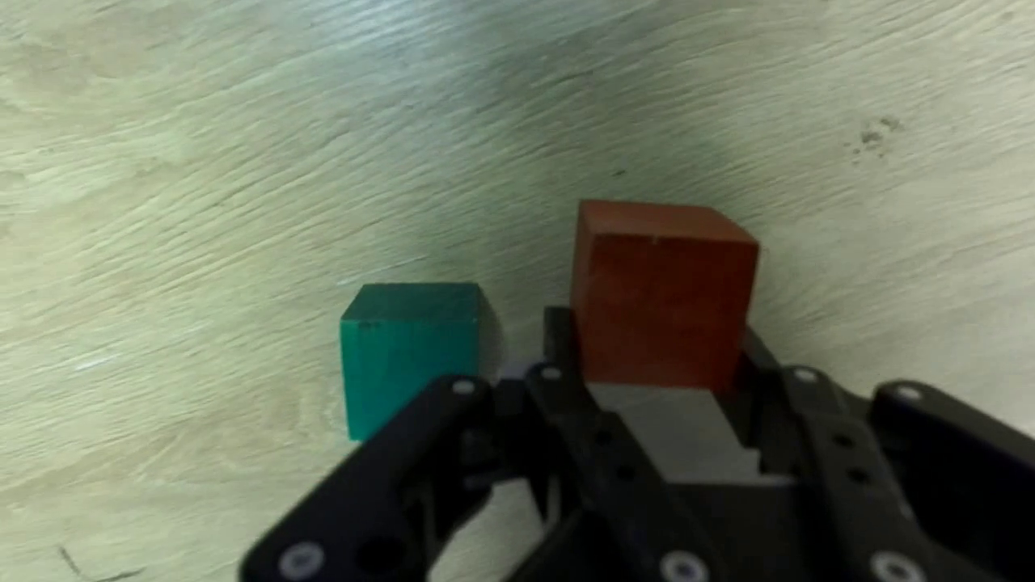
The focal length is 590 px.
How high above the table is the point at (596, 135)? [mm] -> Approx. 0 mm.
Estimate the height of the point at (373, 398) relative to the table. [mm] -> Approx. 53 mm.
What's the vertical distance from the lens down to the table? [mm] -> Approx. 256 mm.
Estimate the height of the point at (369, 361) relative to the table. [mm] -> Approx. 52 mm.
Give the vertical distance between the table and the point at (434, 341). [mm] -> Approx. 52 mm.
